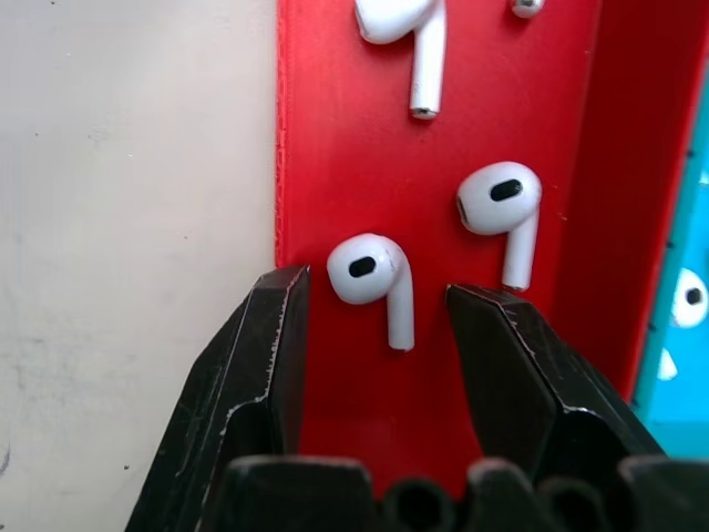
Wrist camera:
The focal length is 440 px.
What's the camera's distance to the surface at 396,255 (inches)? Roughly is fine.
About 4 in.
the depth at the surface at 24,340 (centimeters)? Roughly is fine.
About 11 cm.
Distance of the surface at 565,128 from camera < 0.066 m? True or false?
False.
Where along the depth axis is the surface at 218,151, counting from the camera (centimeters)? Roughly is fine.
About 10 cm.
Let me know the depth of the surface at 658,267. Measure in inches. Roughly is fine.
About 3 in.
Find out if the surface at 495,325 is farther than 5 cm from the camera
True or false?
True.
